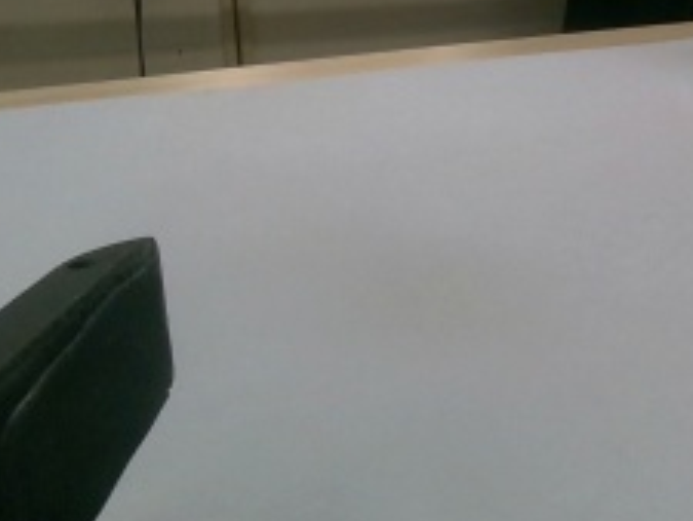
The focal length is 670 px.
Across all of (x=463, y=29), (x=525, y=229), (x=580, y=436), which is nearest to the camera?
(x=580, y=436)

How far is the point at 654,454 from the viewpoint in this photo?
0.191 meters

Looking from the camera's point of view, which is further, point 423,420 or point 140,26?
point 140,26

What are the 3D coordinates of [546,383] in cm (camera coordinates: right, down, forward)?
(6.6, 4.0, 21.5)

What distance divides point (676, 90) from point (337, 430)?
370 mm

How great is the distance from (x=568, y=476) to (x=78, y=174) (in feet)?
0.865

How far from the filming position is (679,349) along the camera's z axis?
226 mm

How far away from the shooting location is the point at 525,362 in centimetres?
22.3

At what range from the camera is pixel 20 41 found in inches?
53.20

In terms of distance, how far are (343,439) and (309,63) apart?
1.293 ft

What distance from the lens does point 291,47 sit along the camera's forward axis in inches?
62.96

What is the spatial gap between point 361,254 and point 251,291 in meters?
0.049

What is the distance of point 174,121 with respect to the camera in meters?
0.387

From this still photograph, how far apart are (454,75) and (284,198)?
0.199 metres

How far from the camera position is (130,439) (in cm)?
8.6

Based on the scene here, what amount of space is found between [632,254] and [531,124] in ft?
0.450

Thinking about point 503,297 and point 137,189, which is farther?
point 137,189

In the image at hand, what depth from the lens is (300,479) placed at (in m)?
0.190

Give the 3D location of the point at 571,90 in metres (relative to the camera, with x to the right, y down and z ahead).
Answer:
(0.153, -0.115, 0.436)

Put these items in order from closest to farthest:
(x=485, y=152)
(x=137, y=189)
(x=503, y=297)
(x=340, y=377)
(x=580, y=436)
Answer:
(x=580, y=436) → (x=340, y=377) → (x=503, y=297) → (x=137, y=189) → (x=485, y=152)

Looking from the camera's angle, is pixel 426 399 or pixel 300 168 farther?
pixel 300 168

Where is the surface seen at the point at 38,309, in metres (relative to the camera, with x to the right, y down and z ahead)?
(-0.033, 0.005, 0.076)

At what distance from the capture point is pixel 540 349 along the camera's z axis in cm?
22.8
